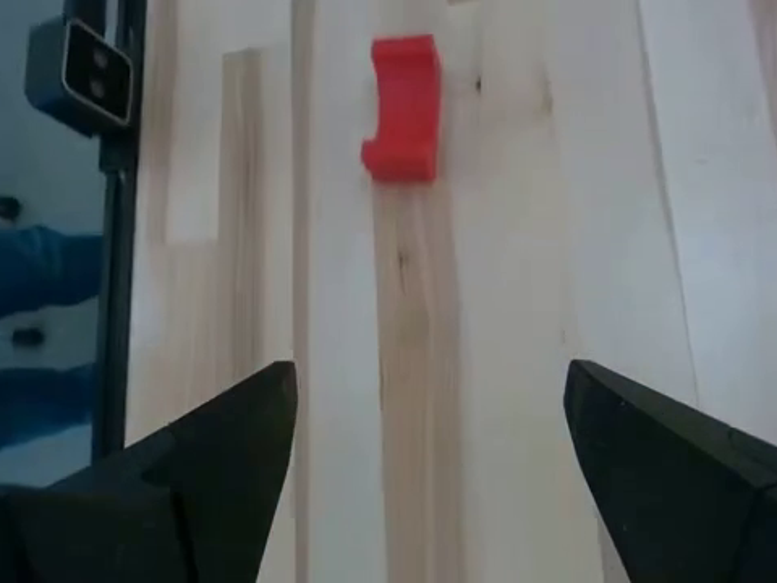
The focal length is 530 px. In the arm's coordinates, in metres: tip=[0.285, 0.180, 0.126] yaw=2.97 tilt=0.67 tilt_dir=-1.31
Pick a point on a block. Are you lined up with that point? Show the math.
Block: at (402, 106)
Where the gripper would land if it went straight down: (502, 405)
Error right in the image ≈ -0.038 m
Error up in the image ≈ 0.141 m
Image right, in the arm's axes = (cos(yaw), sin(yaw)) = (cos(2.97), sin(2.97)) = (-0.985, 0.171)
Image up, in the arm's axes = (-sin(yaw), cos(yaw)) = (-0.171, -0.985)
Move = error right × image right + error up × image up = -0.038 × (-0.985, 0.171) + 0.141 × (-0.171, -0.985) = (0.013, -0.145) m
Goal = tip + move = (0.285, 0.180) + (0.013, -0.145) = (0.298, 0.035) m
Distance to move = √(0.013² + (-0.145)²) = 0.146 m
Lined up (within 0.02 m)? 0.146 ≥ 0.02, so no
